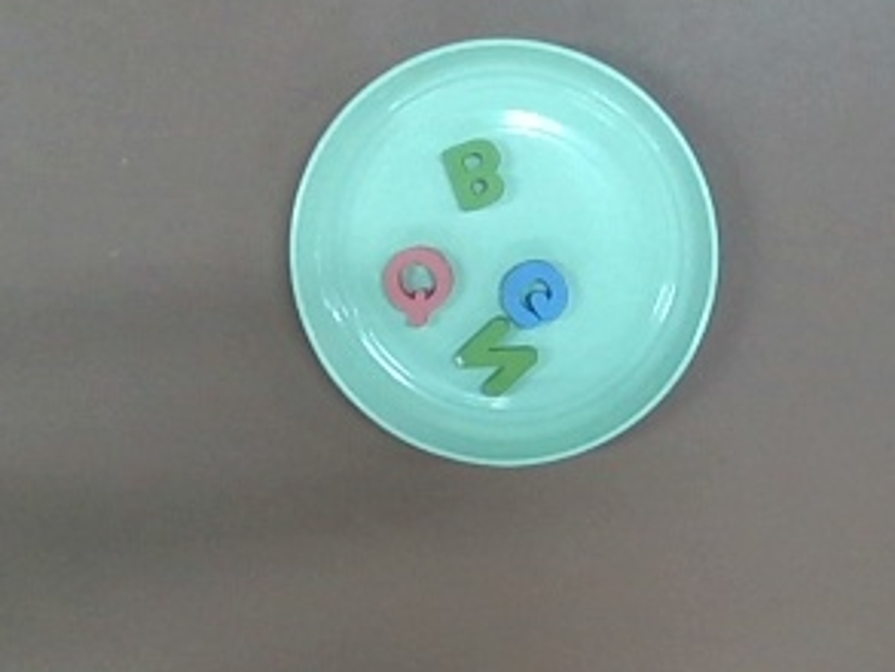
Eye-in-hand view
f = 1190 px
**Question:** Hey, how wide's the mint plate at pixel (x=349, y=337)?
**Answer:** 20.0 centimeters

